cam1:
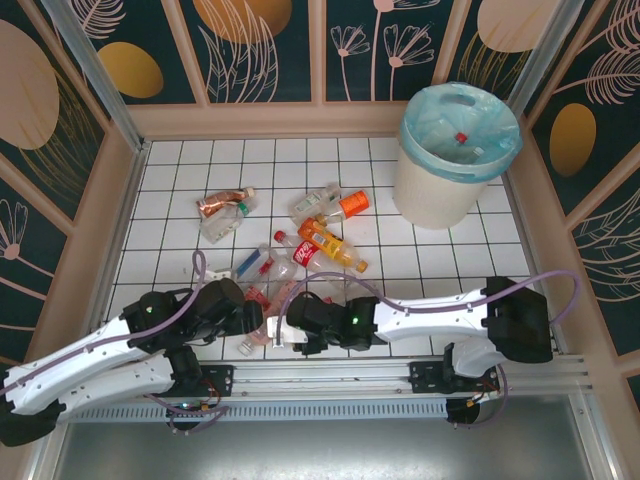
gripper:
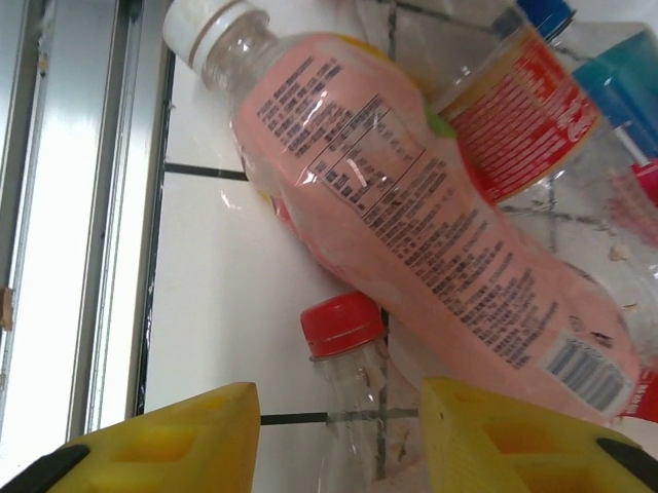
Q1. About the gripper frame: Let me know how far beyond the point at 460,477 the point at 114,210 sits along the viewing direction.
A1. 8.6cm

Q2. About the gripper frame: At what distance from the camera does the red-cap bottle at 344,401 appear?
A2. 17.4cm

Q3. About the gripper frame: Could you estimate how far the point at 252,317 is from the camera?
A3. 16.7cm

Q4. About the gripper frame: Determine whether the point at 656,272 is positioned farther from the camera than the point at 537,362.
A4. Yep

